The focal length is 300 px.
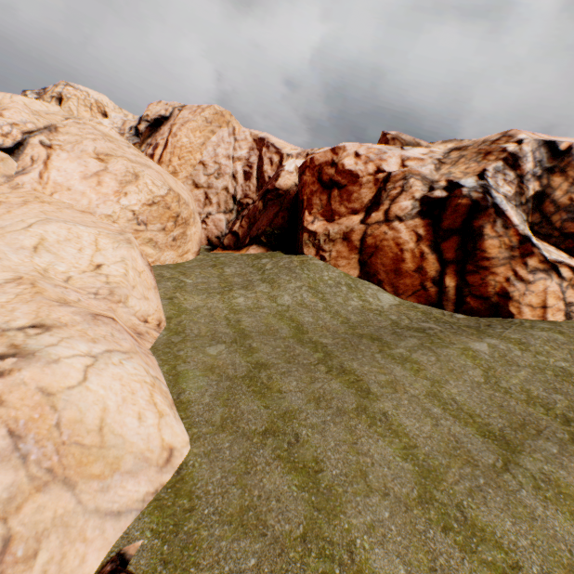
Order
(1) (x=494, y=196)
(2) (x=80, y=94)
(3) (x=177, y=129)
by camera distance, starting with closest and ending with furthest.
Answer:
(1) (x=494, y=196) → (3) (x=177, y=129) → (2) (x=80, y=94)

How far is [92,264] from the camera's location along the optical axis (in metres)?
13.2

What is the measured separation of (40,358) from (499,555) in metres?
11.1

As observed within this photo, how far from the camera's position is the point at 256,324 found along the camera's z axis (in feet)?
53.8

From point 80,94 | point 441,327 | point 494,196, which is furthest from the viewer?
point 80,94

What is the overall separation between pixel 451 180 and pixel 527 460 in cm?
1924

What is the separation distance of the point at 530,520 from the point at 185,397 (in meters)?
9.88

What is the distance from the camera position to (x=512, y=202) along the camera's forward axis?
65.8 feet

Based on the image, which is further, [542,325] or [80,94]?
[80,94]

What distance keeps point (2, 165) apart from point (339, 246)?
26.1 meters

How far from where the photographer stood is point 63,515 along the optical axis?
5556 millimetres

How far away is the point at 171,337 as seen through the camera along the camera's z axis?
14051mm

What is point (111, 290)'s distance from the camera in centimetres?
1264

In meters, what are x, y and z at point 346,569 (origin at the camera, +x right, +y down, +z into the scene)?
(1.14, 5.36, 5.64)

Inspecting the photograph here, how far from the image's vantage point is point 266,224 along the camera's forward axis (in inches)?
1317

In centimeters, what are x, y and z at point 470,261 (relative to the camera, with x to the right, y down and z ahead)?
(1243, -173, 2006)

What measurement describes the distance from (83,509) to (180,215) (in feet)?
71.4

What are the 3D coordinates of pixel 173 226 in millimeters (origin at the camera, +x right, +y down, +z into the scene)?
(-9208, -4929, 24106)

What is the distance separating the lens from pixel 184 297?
720 inches

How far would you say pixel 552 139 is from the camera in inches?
846

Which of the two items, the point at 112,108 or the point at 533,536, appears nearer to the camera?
the point at 533,536

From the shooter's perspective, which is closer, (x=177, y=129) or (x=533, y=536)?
(x=533, y=536)

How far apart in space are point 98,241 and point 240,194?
41.3 meters
